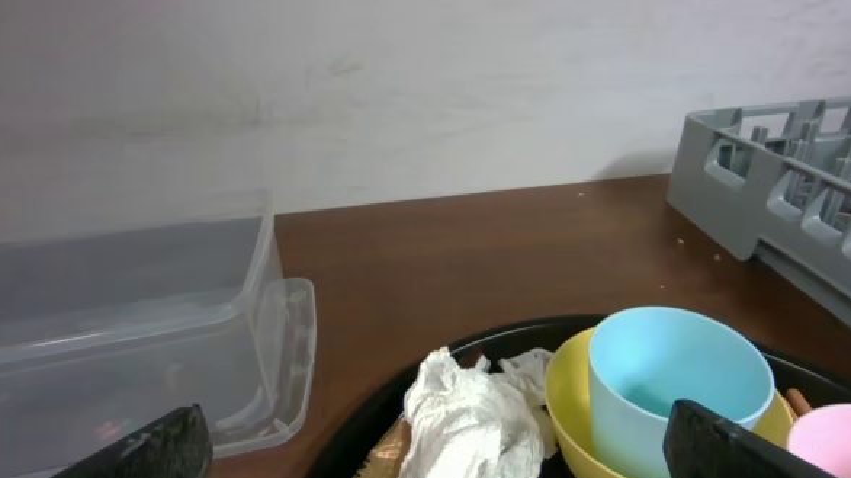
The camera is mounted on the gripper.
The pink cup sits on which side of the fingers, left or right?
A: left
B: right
B
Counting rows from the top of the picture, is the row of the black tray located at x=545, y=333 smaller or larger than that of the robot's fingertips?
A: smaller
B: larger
A
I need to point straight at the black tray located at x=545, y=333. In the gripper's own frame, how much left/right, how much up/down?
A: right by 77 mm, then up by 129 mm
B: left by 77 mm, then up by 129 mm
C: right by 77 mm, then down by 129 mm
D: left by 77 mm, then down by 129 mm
C
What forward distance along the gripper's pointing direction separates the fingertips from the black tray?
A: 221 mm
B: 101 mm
A
